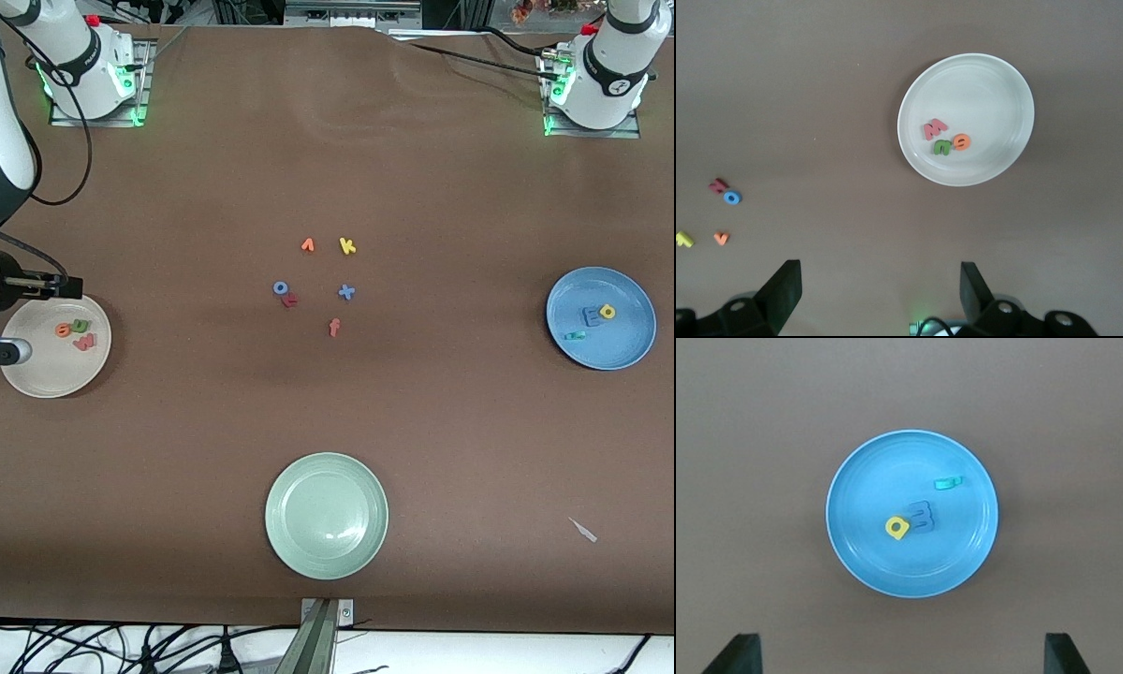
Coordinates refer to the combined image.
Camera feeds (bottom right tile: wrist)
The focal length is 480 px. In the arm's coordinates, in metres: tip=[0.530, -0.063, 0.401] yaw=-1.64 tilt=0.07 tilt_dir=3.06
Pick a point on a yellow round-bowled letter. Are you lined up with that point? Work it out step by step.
Yellow round-bowled letter: pixel (896, 527)
Spot straight below the gripper: (926, 462)
Error right in the picture ~ -0.037 m
Error up in the picture ~ -0.076 m
Picture right, in the arm's axes = (cos(yaw), sin(yaw)) = (cos(-1.64), sin(-1.64)) = (-0.069, -0.998)
Picture up, in the arm's axes = (-sin(yaw), cos(yaw)) = (0.998, -0.069)
Move = error right * picture right + error up * picture up = -0.037 * (-0.069, -0.998) + (-0.076) * (0.998, -0.069) = (-0.073, 0.042) m
Goal = tip + move = (0.530, -0.063) + (-0.073, 0.042) = (0.457, -0.021) m
Length of the move = sqrt((-0.073)**2 + 0.042**2) = 0.084 m
Lined up (within 0.02 m)? 0.084 >= 0.02, so no
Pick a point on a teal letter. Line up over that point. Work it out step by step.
Teal letter: pixel (948, 483)
Spot straight below the gripper: (926, 462)
Error right in the picture ~ 0.026 m
Error up in the picture ~ -0.025 m
Picture right, in the arm's axes = (cos(yaw), sin(yaw)) = (cos(-1.64), sin(-1.64)) = (-0.069, -0.998)
Picture up, in the arm's axes = (-sin(yaw), cos(yaw)) = (0.998, -0.069)
Move = error right * picture right + error up * picture up = 0.026 * (-0.069, -0.998) + (-0.025) * (0.998, -0.069) = (-0.027, -0.024) m
Goal = tip + move = (0.530, -0.063) + (-0.027, -0.024) = (0.503, -0.087) m
Length of the move = sqrt((-0.027)**2 + (-0.024)**2) = 0.036 m
Lined up before moving (within 0.02 m)? 0.036 >= 0.02, so no
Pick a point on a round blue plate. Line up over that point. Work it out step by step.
Round blue plate: pixel (859, 550)
Spot straight below the gripper: (926, 462)
Error right in the picture ~ -0.081 m
Error up in the picture ~ -0.104 m
Picture right, in the arm's axes = (cos(yaw), sin(yaw)) = (cos(-1.64), sin(-1.64)) = (-0.069, -0.998)
Picture up, in the arm's axes = (-sin(yaw), cos(yaw)) = (0.998, -0.069)
Move = error right * picture right + error up * picture up = -0.081 * (-0.069, -0.998) + (-0.104) * (0.998, -0.069) = (-0.098, 0.088) m
Goal = tip + move = (0.530, -0.063) + (-0.098, 0.088) = (0.432, 0.025) m
Length of the move = sqrt((-0.098)**2 + 0.088**2) = 0.132 m
Lined up before moving (within 0.02 m)? 0.132 >= 0.02, so no
